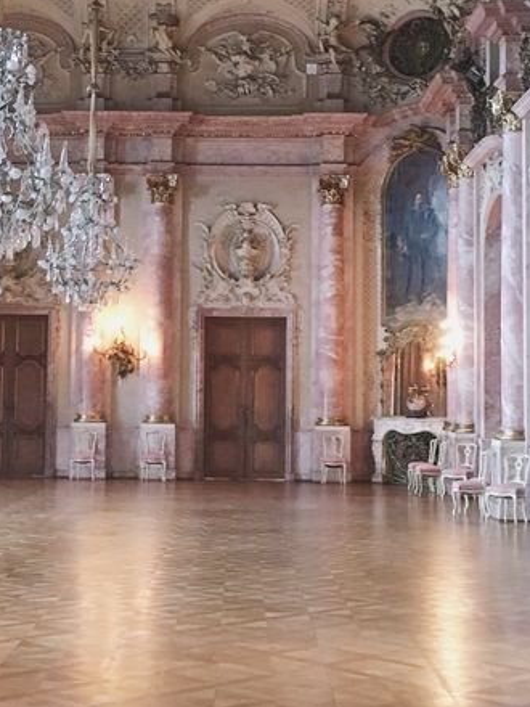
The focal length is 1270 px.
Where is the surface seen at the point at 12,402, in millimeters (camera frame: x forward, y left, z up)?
(21702, 4355, -844)

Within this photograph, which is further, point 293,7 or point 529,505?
point 293,7

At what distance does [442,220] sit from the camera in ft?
69.4

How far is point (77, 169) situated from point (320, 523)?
9.77 metres

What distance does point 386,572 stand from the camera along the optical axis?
10.2 m

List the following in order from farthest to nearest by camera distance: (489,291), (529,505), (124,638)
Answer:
(489,291), (529,505), (124,638)

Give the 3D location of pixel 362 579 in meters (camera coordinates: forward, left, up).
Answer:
(9.85, -0.73, -1.71)

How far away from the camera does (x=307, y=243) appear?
21821 mm

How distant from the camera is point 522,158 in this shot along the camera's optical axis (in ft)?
51.4

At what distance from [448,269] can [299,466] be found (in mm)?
4155

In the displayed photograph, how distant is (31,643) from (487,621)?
2897 mm

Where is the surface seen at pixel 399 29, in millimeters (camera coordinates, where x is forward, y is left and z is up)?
(21683, -2283, 5527)

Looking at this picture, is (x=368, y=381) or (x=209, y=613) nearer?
(x=209, y=613)

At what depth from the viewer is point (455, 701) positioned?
237 inches

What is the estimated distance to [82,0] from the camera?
71.5 feet

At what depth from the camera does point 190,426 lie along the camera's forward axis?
2154 centimetres

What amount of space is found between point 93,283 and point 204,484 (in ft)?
17.9

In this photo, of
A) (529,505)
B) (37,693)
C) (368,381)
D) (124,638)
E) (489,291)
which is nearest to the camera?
(37,693)

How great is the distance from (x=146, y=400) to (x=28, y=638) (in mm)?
14072

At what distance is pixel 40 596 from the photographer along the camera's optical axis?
8633 mm

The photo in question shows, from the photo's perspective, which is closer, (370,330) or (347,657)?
(347,657)

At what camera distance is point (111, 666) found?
258 inches

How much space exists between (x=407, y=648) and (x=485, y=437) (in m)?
10.4
